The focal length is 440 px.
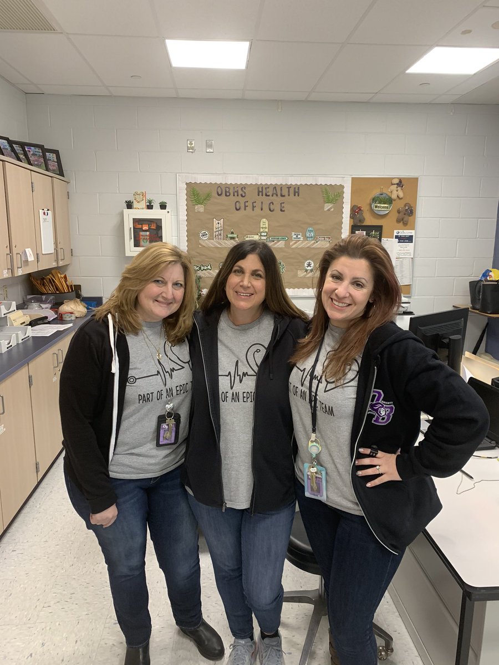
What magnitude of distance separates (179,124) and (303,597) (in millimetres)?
3966

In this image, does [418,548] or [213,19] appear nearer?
[418,548]

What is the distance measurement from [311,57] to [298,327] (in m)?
2.64

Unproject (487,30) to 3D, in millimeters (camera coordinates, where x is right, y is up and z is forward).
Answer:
(1536, 1951, 2830)

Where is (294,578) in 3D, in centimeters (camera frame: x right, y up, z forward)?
(23, -124, 220)

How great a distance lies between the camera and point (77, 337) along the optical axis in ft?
4.50

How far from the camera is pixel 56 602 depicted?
2.02 metres

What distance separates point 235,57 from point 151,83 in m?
0.88

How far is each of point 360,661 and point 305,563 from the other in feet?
1.22

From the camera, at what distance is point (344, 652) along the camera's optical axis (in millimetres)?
1331

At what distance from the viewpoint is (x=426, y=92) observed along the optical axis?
3988 millimetres

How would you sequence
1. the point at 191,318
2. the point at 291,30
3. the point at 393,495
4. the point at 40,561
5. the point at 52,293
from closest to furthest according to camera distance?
1. the point at 393,495
2. the point at 191,318
3. the point at 40,561
4. the point at 291,30
5. the point at 52,293

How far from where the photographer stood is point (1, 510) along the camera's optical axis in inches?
91.9

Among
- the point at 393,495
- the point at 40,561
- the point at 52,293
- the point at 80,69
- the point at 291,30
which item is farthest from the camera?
the point at 52,293

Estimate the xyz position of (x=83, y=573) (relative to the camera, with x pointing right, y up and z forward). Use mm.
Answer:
(-833, -1216, 2205)

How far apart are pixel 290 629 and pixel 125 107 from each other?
4278 millimetres

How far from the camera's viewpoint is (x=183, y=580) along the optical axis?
1617mm

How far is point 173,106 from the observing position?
4.14 metres

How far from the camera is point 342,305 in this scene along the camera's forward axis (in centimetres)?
131

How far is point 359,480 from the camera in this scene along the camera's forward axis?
4.10 feet

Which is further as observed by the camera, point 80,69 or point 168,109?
point 168,109

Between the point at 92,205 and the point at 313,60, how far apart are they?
93.8 inches

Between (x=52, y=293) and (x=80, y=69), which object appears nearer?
(x=80, y=69)
